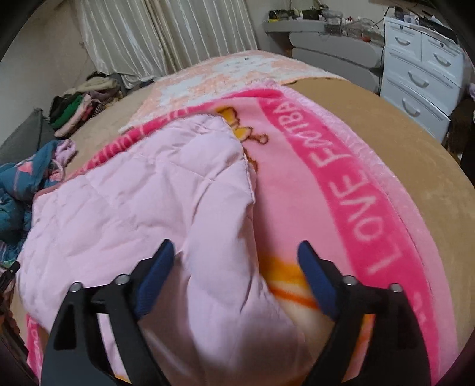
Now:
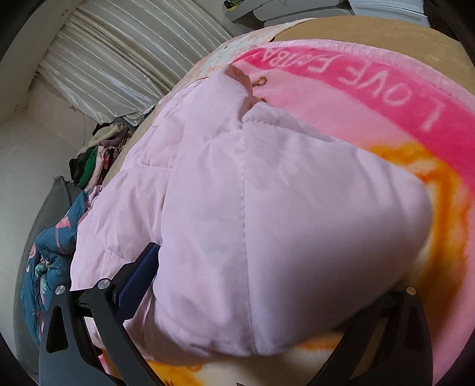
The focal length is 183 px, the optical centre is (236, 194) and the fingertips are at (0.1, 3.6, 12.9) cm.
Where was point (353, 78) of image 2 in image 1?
[343, 190]
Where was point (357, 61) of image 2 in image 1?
[357, 172]
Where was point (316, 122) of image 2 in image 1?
[291, 223]
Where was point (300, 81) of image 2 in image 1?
[298, 164]
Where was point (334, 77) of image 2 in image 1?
[328, 179]
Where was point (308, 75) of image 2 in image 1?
[306, 162]
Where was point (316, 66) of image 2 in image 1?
[319, 157]
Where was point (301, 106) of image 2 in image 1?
[287, 195]
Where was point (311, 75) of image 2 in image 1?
[309, 164]
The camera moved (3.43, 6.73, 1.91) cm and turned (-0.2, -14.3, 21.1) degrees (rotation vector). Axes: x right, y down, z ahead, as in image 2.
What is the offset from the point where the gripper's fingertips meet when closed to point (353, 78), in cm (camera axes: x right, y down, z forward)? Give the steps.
In image 1: (343, 190)
Lens distortion: too large to triangulate
Depth ≈ 13.7 cm
Right of the camera ≈ 12.8 cm
Down from the camera ≈ -12.7 cm
Offset = (right, down, depth) - fingertips = (12.8, -12.7, 13.7) - (0.1, 3.6, 12.9) = (12.7, -16.3, 0.8) cm
Is that point where the fingertips would close? no
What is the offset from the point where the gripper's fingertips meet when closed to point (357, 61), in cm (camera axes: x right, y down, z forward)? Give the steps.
In image 1: (357, 172)
Lens distortion: too large to triangulate
Depth ≈ 13.9 cm
Right of the camera ≈ 14.9 cm
Down from the camera ≈ -16.4 cm
Offset = (right, down, depth) - fingertips = (14.9, -16.4, 13.9) - (0.1, 3.6, 12.9) = (14.8, -20.0, 1.0) cm
Is that point where the fingertips would close? no
